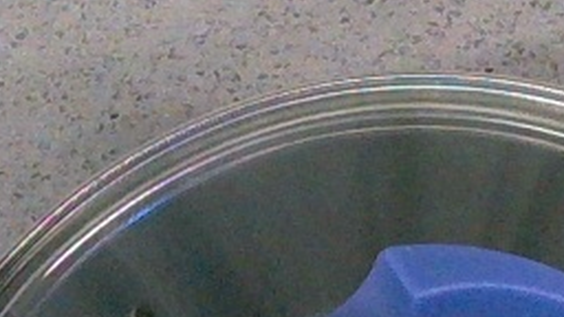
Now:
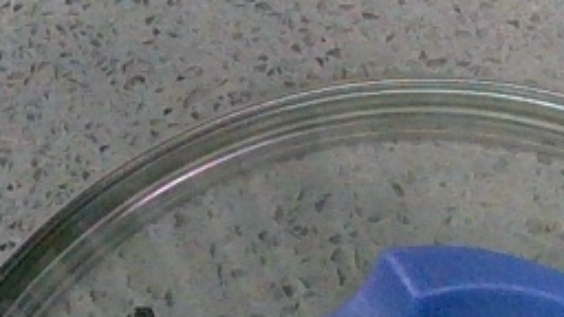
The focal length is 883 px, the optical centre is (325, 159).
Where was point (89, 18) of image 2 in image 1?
out of view
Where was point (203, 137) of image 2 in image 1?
moved
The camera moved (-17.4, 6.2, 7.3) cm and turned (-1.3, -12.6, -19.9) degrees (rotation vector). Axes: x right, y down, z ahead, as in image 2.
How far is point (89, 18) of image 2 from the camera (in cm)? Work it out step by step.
Same point in image 1: out of view, so can't triangulate
Estimated depth ≈ 18.2 cm
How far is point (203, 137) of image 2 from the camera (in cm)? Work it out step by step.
Same point in image 1: it moved, so can't triangulate
Estimated depth ≈ 15.6 cm
